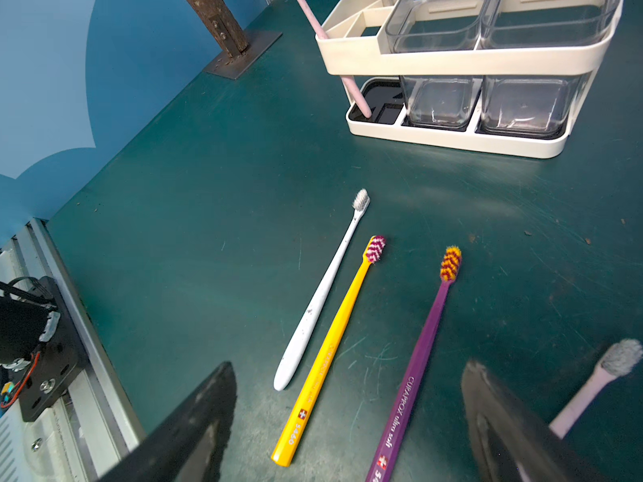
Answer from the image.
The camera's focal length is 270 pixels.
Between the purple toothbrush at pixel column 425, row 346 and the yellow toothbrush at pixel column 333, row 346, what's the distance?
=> 7.3 cm
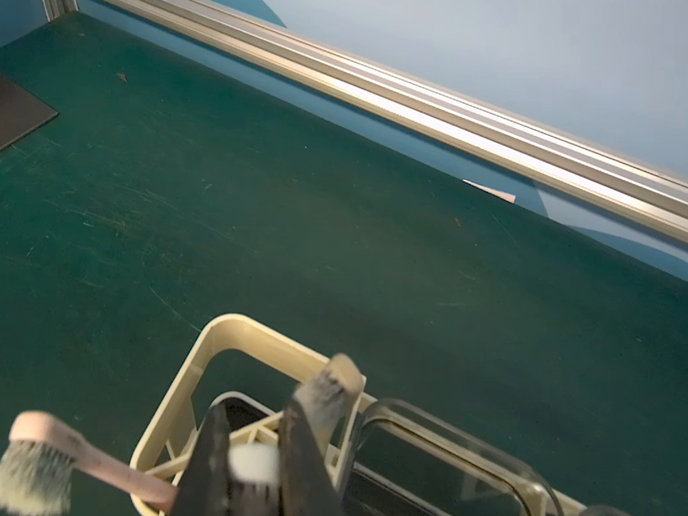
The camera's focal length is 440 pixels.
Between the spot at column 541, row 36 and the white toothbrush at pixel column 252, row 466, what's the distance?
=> 38.8 cm
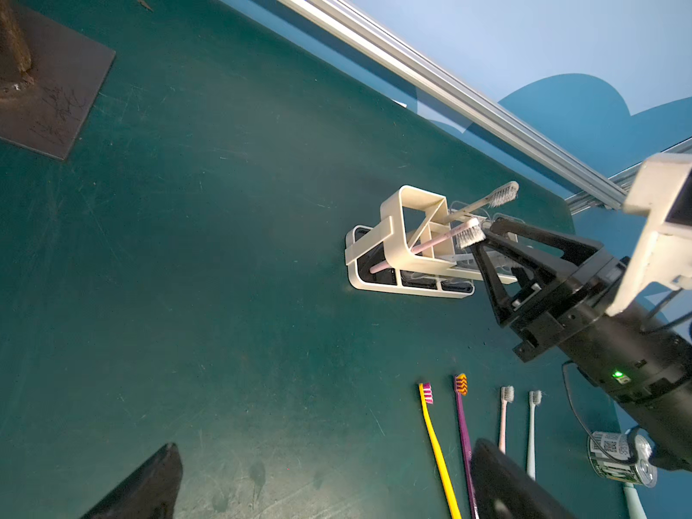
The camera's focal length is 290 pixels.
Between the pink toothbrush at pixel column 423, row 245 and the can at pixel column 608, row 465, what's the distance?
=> 54.9 cm
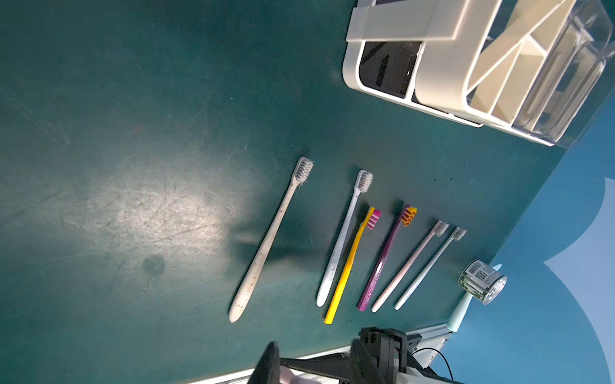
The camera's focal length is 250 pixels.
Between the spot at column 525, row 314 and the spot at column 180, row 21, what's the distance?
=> 83.4 cm
